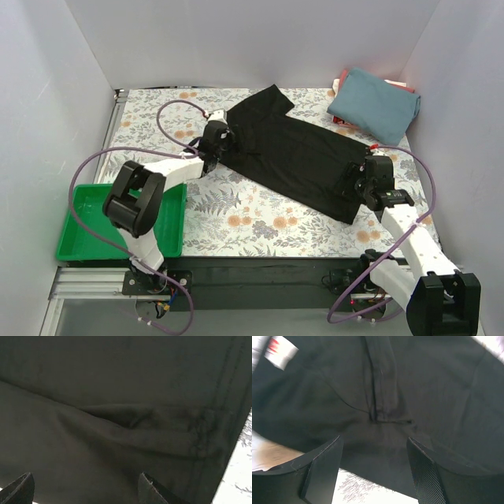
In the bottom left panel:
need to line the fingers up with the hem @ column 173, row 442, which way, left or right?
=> right
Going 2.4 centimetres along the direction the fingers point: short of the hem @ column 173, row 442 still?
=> Yes
